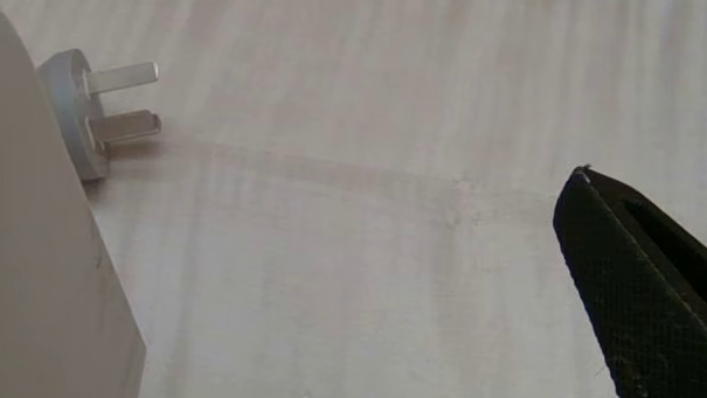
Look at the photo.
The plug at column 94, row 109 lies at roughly 9 inches from the camera.
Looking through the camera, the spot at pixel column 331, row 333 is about 9 inches away.
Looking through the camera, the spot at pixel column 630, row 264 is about 4 inches away.
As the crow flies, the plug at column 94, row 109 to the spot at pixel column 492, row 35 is 5 inches.
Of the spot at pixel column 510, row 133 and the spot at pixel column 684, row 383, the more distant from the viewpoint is the spot at pixel column 510, row 133.
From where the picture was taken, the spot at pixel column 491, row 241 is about 9 inches away.
